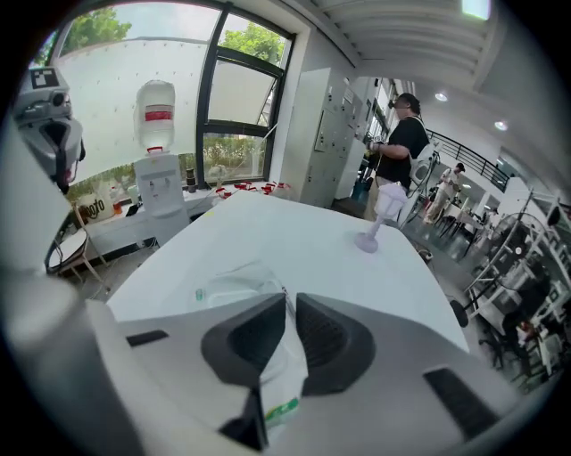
camera-to-goblet at column 379, row 219 distance (centimeters) ... 31.1
the pack at column 227, row 287 distance from viewpoint (centimeters) ... 15.4
pixel column 306, row 142 observed depth (centimeters) ... 130.6
camera-to-pixel column 260, row 110 distance (centimeters) ... 140.1
